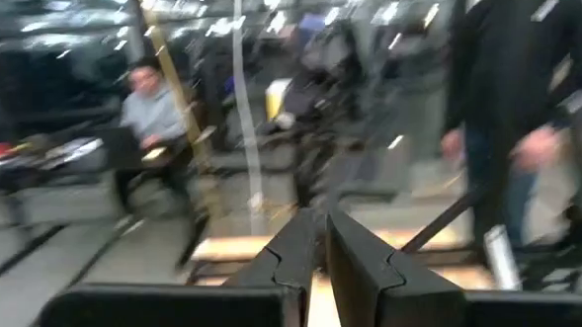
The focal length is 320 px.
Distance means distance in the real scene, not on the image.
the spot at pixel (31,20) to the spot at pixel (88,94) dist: 0.79 meters.
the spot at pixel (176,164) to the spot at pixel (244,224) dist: 0.77 meters.
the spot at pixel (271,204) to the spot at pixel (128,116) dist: 1.36 meters.
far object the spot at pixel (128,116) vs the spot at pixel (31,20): The spot at pixel (31,20).
